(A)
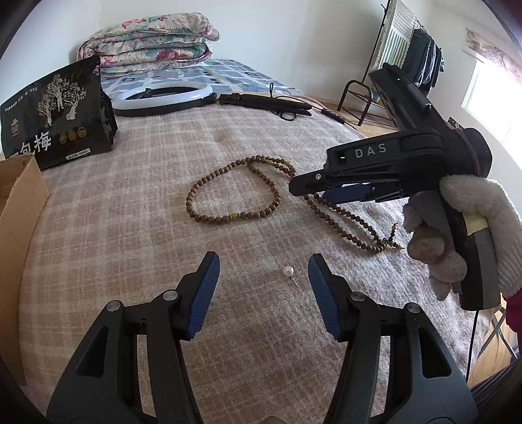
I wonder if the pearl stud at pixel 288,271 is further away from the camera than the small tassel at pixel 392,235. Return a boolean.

false

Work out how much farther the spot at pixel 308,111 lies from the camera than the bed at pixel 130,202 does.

Close to 244mm.

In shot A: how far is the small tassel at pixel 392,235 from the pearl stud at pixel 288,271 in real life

It's about 141mm.

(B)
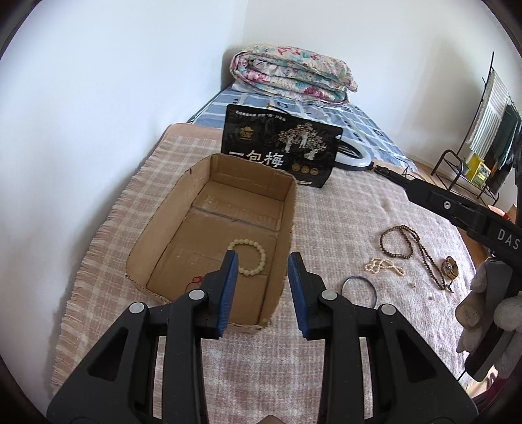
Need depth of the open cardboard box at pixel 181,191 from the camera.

Depth: 291mm.

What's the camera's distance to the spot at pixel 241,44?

Maybe 1145mm.

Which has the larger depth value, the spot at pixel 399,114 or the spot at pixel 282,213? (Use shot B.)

It would be the spot at pixel 399,114.

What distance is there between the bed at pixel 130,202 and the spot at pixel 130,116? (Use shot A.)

I'd say 244mm.

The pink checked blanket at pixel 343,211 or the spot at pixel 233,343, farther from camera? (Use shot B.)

The pink checked blanket at pixel 343,211, by depth.

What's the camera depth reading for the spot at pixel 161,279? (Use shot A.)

The depth is 131mm.

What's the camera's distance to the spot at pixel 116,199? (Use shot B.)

About 327mm.

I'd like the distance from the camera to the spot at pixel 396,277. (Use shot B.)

Maybe 290mm.

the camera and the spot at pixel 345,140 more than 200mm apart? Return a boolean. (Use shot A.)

true

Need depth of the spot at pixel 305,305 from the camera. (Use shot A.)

It's 140mm away.

